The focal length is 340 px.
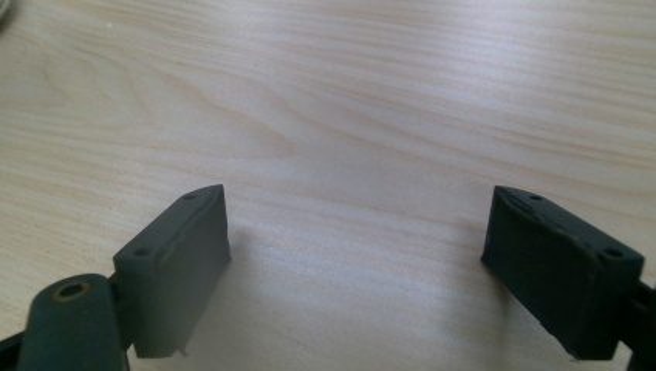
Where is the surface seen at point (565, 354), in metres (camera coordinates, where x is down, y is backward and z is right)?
(0.047, -0.092, 0.066)

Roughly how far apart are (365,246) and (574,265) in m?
0.055

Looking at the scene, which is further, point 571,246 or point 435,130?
point 435,130

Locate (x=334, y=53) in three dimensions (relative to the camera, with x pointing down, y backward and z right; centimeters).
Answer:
(-5.8, -14.8, 0.3)

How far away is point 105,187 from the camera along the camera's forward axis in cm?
11.5

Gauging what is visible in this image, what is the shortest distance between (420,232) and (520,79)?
86mm

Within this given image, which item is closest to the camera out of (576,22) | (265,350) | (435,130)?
(265,350)

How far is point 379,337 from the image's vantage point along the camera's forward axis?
0.094 m

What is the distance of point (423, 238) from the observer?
0.108m

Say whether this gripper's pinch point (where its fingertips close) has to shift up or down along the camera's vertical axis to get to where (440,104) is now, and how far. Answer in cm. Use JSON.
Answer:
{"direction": "up", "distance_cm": 3.9}

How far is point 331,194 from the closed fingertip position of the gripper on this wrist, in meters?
0.009

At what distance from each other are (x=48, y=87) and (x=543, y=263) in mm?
182

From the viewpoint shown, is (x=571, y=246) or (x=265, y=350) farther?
(x=265, y=350)

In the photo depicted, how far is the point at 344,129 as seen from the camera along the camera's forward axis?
0.128 meters

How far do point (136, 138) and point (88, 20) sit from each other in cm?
7.9

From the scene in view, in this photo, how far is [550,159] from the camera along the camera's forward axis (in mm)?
123

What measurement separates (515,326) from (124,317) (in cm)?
9.9

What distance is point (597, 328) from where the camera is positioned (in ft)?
0.207

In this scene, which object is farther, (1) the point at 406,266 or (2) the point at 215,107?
(2) the point at 215,107

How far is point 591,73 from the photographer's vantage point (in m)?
0.144

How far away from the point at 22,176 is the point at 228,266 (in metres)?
0.082

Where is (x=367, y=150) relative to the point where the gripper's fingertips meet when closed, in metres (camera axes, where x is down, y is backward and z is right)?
(-0.019, -0.011, 0.006)

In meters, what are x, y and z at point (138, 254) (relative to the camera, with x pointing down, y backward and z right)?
(0.013, -0.061, -0.034)

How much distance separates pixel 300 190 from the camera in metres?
0.116

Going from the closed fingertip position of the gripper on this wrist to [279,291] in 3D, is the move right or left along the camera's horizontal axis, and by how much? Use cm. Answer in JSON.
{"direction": "left", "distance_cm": 2.3}

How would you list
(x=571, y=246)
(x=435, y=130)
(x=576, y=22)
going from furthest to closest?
(x=576, y=22) → (x=435, y=130) → (x=571, y=246)

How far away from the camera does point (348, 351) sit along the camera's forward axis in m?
0.092
